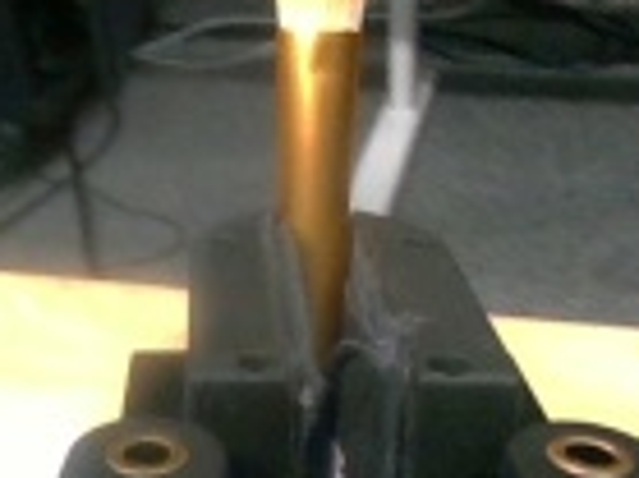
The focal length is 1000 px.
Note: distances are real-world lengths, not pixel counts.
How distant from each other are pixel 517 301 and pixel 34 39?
842 millimetres

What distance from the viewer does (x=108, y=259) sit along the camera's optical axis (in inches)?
56.66

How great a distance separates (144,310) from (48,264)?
1084mm

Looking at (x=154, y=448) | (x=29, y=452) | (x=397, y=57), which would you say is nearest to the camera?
(x=154, y=448)

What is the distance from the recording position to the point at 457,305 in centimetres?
9.1

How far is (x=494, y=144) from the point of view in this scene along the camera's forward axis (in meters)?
1.683

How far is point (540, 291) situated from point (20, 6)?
87.1 cm

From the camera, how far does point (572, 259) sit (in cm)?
144.2

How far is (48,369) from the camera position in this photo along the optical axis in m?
0.363

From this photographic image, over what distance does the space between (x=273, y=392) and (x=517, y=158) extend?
160.7 centimetres

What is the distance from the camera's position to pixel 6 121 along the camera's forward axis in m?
1.545

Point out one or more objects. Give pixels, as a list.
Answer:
- brush [319,144]

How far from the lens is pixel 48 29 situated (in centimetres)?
162.4

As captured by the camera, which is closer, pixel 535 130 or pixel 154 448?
pixel 154 448

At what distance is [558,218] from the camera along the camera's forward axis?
1.515 meters

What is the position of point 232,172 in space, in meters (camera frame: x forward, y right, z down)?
(1.606, -0.143, -0.107)

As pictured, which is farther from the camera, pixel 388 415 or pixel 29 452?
pixel 29 452

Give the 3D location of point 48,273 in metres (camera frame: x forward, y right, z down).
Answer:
(1.407, -0.391, 0.050)
